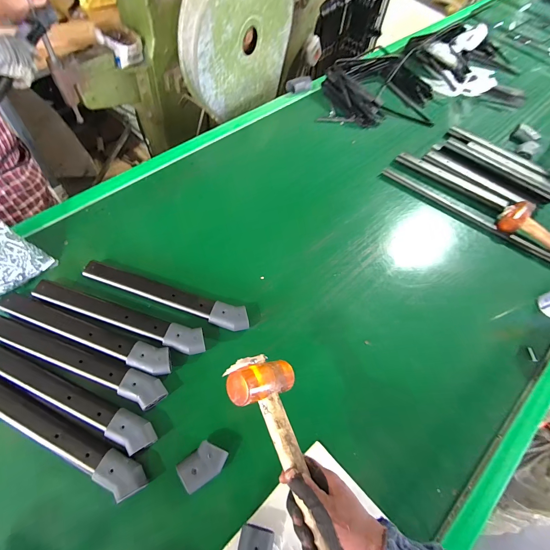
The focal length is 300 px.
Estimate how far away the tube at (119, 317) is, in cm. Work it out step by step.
Endpoints: (33, 290), (205, 345)
True size: about 37.2 cm
Apparent size = sqrt((205 - 33)^2 + (345 - 290)^2) = 181 px
Depth = focal length * true size / apparent size = 300 * 37.2 / 181 = 61.7 cm
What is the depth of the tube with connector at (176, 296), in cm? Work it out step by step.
Endpoints: (82, 272), (250, 322)
True size: about 37.8 cm
Apparent size = sqrt((250 - 82)^2 + (322 - 272)^2) = 175 px
Depth = focal length * true size / apparent size = 300 * 37.8 / 175 = 64.8 cm
